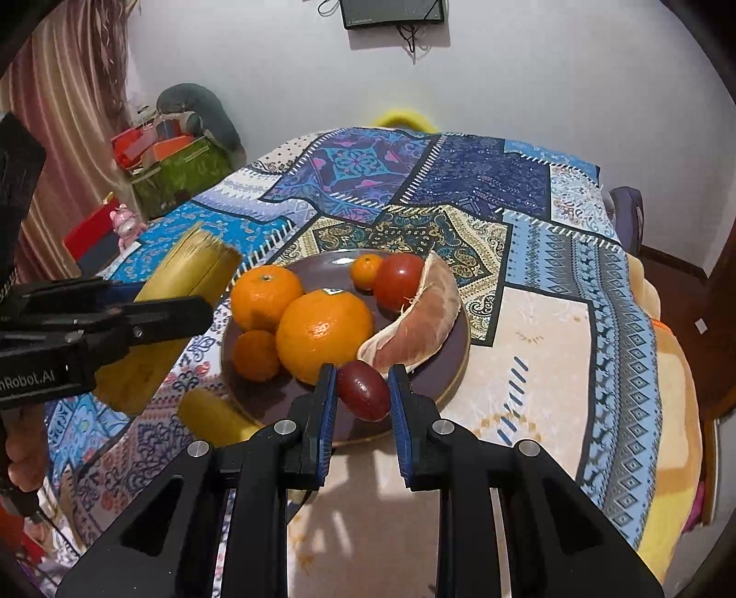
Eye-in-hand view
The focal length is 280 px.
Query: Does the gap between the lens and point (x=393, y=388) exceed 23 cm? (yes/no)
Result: no
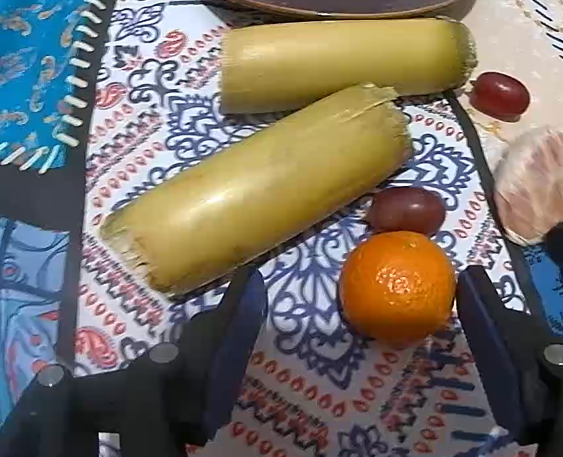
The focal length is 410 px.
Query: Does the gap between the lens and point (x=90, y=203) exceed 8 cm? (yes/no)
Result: yes
